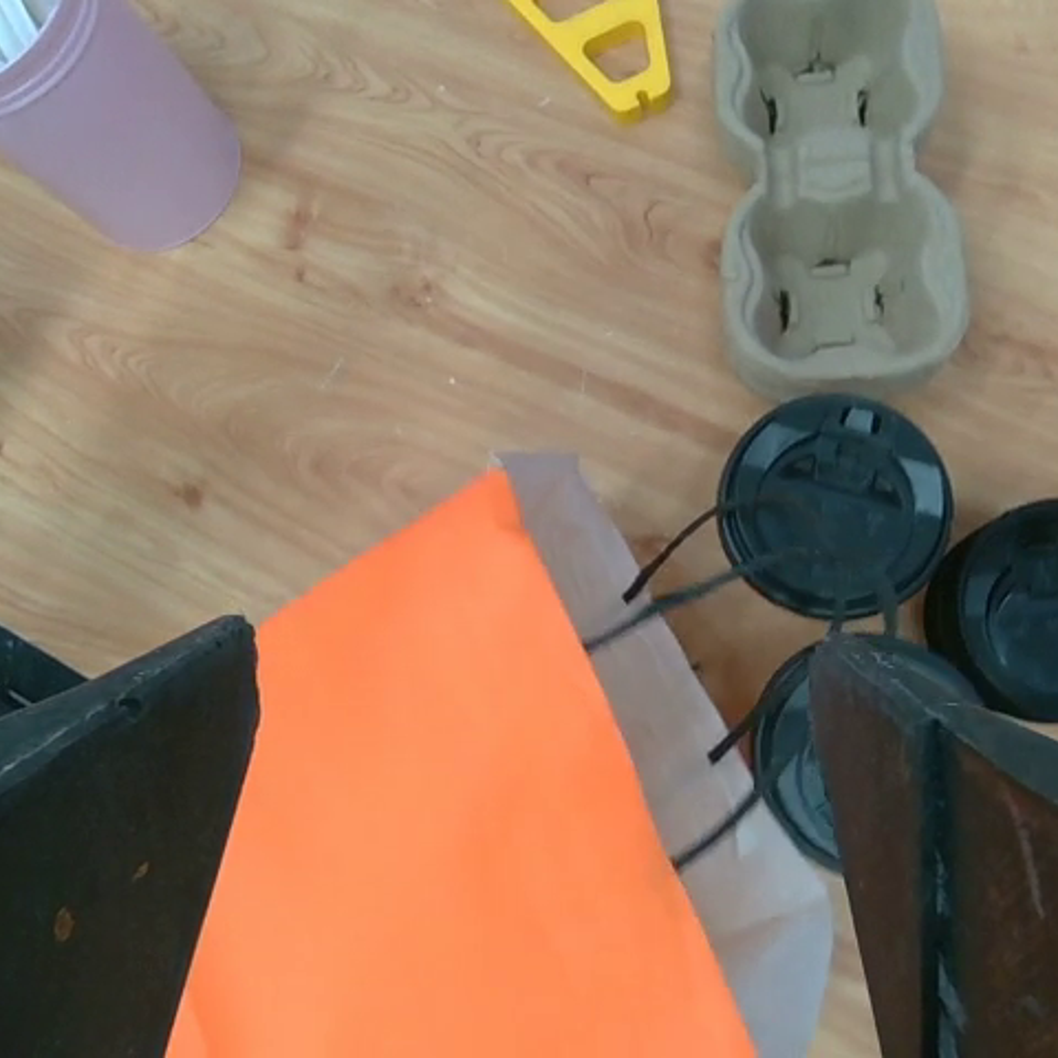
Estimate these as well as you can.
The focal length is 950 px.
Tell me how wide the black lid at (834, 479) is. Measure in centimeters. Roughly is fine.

8

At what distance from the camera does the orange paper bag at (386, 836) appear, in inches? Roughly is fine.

14

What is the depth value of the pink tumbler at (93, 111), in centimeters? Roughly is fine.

46

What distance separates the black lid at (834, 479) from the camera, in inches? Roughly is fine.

14

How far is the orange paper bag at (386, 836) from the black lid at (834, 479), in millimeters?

216

